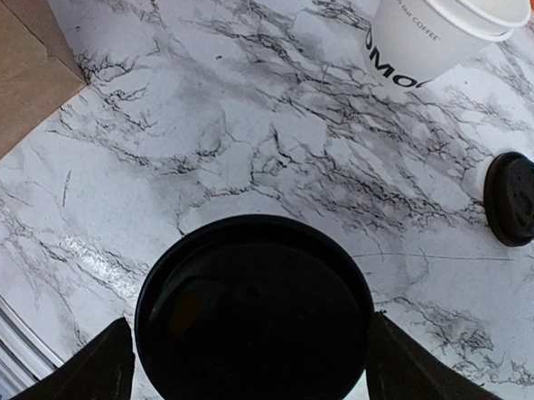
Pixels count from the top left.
[request] Suppose a detector swapped the horizontal pixel positions of the cup and the marble, with x growing rightward. Would the x-value it gives the cup be too large or too small?
[reply] too small
[request] Held up as a printed transparency and seen from its reverse side, which side of the black lid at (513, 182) would the marble be on, right or left?
[reply] right
[request] To tow the black lid further from the centre of the photo, which side of it should the rope be tied to, left or right?
[reply] right
[request] Rotate the picture 90 degrees clockwise: which edge, top or bottom, is the cup now closer to?
[reply] bottom
[request] If the gripper traveled in a straight line from the camera to each object, which trip would be shorter, the cup or the black lid?
[reply] the cup
[request] To focus on the marble instead of the cup, should a photographer set the lens nearer or farther?
[reply] farther
